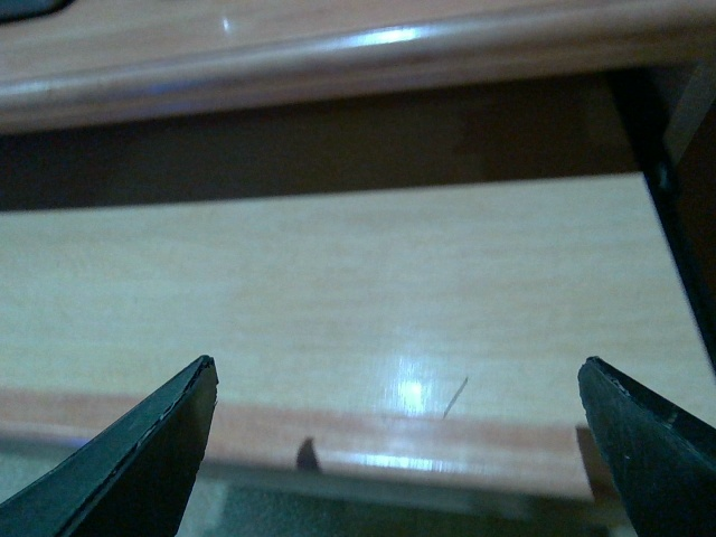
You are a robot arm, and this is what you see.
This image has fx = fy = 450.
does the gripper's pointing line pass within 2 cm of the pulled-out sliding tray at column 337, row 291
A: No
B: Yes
A
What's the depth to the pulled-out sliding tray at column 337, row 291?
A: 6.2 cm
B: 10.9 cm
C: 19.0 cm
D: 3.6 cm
C
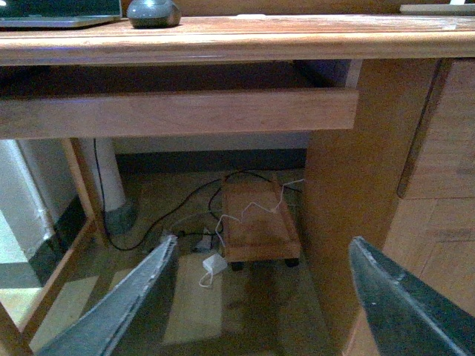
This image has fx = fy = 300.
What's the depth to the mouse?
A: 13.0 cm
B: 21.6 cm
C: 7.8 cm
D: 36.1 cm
D
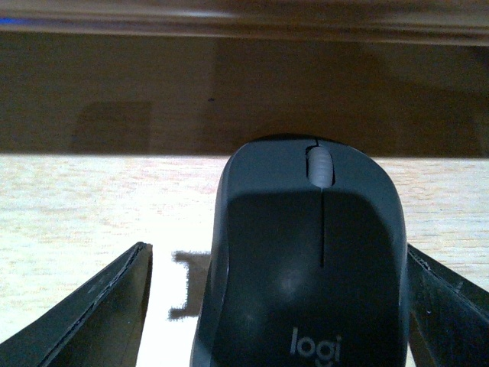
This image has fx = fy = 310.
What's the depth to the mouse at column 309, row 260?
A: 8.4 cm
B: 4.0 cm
A
